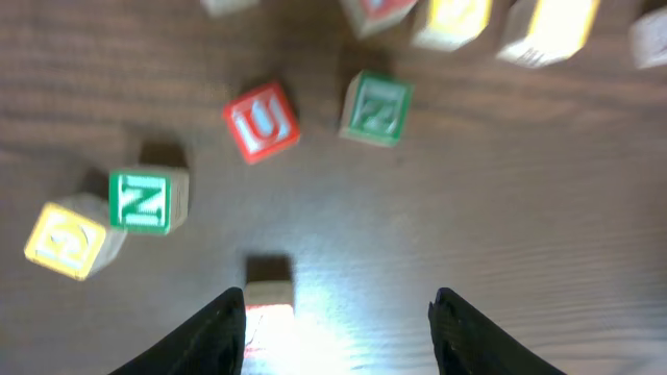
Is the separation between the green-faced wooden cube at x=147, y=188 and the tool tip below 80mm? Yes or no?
No.
